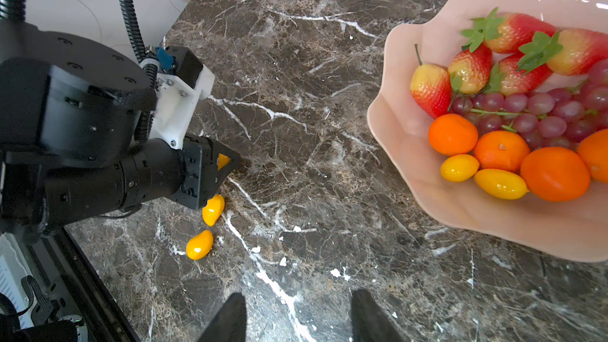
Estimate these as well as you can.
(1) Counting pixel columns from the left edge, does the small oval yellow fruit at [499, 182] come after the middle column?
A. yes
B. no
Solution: A.
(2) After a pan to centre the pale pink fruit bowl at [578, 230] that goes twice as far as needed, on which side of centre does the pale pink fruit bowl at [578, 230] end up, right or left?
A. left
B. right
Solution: A.
